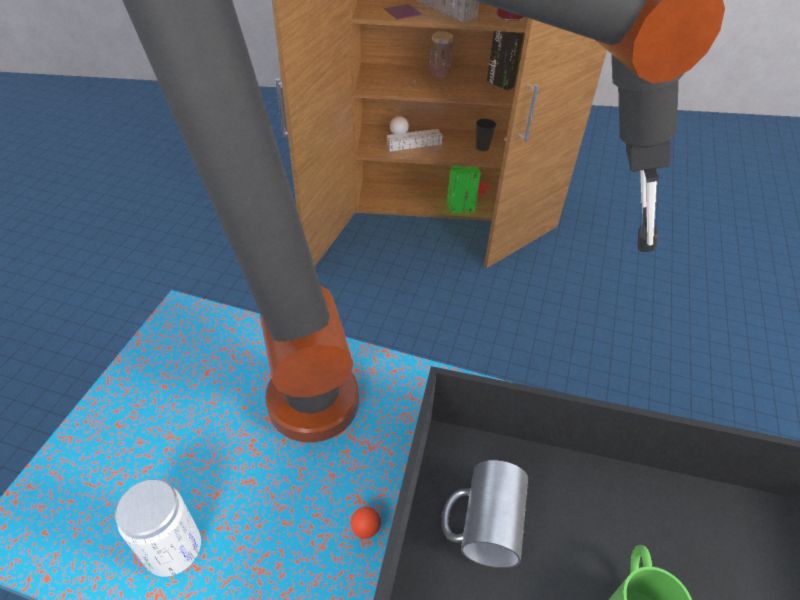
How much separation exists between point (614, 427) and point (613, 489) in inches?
3.67

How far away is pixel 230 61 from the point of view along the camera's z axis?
1.616ft

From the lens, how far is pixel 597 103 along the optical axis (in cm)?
284.1

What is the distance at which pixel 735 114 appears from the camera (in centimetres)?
282.7

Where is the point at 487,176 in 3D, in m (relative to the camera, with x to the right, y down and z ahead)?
(0.340, -0.480, 2.346)

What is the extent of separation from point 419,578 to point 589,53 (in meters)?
1.491

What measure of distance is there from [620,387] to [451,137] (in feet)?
3.421

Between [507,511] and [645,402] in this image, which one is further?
[645,402]

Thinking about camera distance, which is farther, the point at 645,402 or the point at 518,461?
the point at 645,402

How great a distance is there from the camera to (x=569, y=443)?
86.9cm

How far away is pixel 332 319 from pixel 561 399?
1.054ft

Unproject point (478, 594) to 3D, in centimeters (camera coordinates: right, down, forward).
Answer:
(9.6, 36.1, 73.9)

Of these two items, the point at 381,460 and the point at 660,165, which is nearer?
the point at 660,165

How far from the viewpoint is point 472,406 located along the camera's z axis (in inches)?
33.82

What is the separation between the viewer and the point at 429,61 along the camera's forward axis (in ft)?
6.656

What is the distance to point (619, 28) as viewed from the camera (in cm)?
62.5

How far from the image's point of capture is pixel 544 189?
1.989 m
